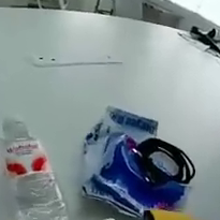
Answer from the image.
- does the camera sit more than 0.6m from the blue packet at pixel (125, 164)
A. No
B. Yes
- A. No
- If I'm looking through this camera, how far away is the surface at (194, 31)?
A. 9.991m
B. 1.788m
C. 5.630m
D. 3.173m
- B. 1.788m
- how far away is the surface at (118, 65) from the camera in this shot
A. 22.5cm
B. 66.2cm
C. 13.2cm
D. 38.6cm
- B. 66.2cm
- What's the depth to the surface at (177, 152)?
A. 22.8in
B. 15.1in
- B. 15.1in
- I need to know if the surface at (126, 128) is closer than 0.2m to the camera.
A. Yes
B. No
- B. No
